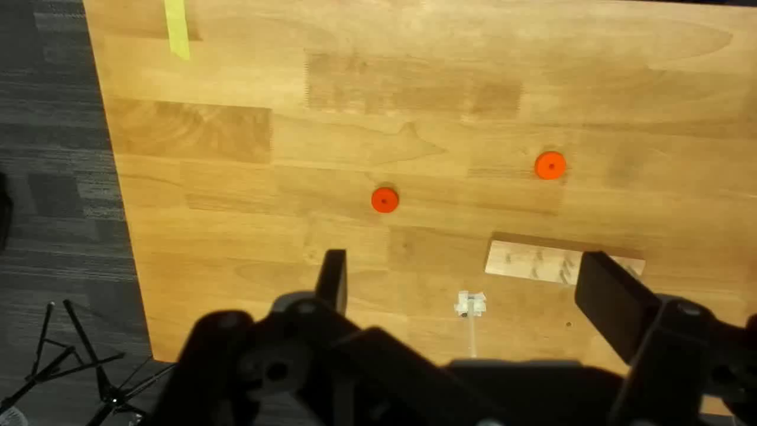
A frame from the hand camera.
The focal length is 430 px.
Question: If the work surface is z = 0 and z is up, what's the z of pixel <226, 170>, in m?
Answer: 0.000 metres

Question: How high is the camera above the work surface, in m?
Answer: 0.567 metres

